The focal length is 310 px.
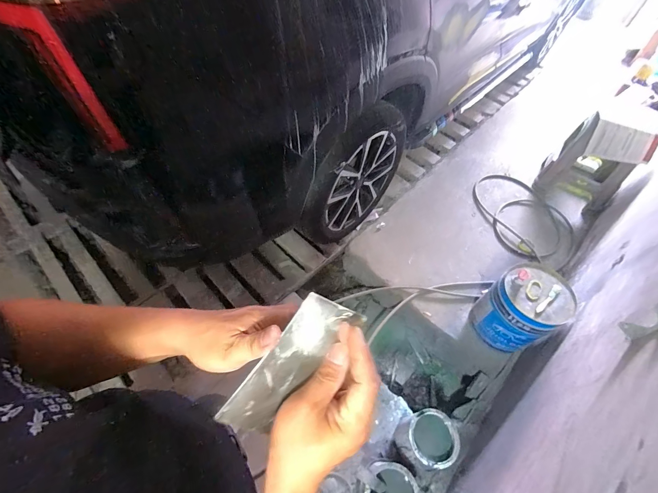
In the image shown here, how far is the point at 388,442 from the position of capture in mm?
1180

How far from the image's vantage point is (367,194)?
64.93 inches

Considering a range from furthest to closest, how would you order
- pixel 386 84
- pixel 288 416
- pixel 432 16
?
pixel 432 16 > pixel 386 84 > pixel 288 416

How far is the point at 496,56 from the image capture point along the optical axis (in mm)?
1979

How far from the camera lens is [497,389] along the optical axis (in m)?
1.295

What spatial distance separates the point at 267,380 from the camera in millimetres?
260

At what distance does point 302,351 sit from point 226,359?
6.6 centimetres

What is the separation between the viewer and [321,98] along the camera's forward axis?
2.879ft

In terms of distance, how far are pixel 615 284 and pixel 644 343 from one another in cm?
45.6

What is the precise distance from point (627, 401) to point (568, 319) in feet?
1.858

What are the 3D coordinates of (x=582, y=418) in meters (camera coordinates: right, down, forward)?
(0.600, 0.407, 0.737)

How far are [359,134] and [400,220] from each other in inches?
31.10

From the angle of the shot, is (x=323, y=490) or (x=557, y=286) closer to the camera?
(x=323, y=490)

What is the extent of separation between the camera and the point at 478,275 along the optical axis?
1652 millimetres

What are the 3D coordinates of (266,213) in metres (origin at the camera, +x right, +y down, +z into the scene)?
(-0.228, -0.120, 1.146)

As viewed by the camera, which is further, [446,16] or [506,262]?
[506,262]

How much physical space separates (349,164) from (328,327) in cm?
111.1

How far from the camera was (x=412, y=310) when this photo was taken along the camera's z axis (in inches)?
61.52

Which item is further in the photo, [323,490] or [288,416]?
[323,490]

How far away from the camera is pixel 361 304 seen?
1.747m

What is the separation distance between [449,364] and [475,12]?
161.5 centimetres

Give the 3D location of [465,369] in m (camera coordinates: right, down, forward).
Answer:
(0.682, 0.613, 1.558)

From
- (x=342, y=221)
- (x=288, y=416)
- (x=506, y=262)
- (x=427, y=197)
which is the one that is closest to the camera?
(x=288, y=416)
